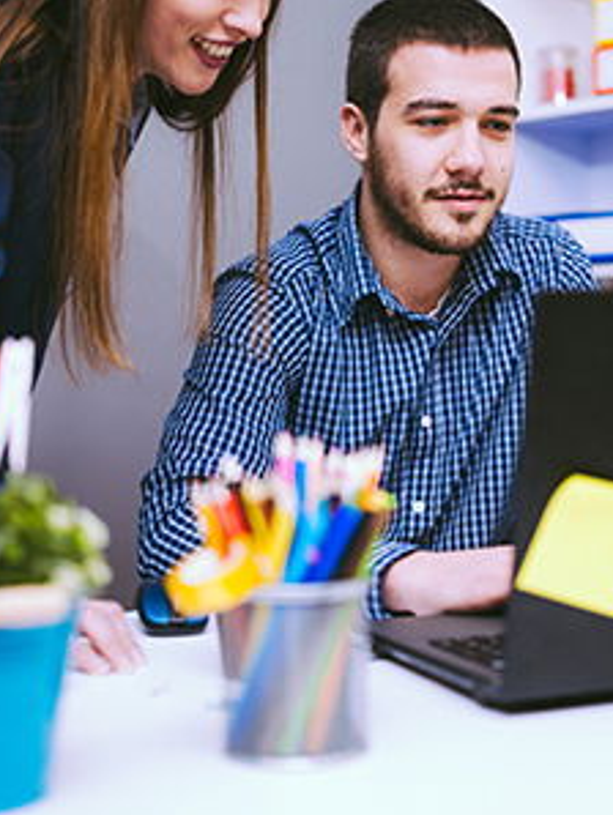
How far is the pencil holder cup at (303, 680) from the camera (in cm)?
69.2
